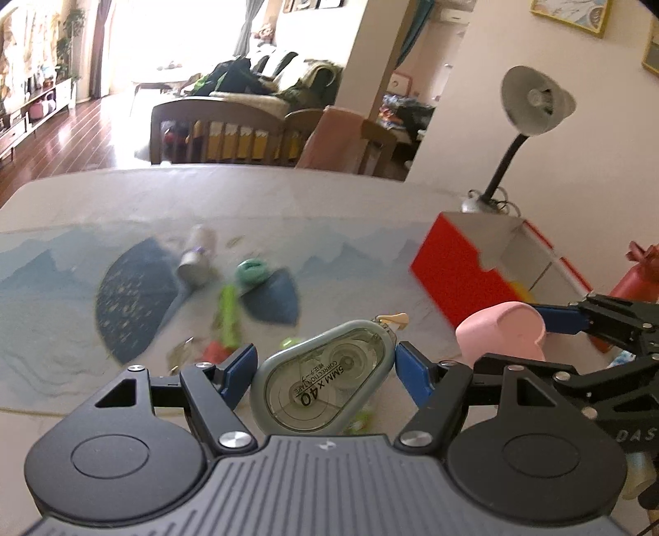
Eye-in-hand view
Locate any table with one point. (331,211)
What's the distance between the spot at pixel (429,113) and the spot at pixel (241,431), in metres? Just about 3.806 meters.
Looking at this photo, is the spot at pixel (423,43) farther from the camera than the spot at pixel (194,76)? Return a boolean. true
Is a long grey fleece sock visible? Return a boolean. false
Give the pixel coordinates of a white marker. I don't see the white marker anywhere in the frame.
